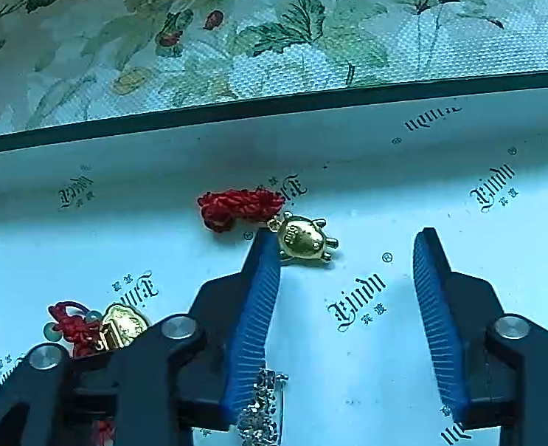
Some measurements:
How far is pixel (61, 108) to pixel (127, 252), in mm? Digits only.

97

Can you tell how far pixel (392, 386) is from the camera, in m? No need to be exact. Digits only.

0.12

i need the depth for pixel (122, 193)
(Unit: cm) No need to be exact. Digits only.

16

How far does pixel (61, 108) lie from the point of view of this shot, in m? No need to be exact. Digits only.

0.20

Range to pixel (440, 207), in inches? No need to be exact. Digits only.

5

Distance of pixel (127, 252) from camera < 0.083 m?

nope

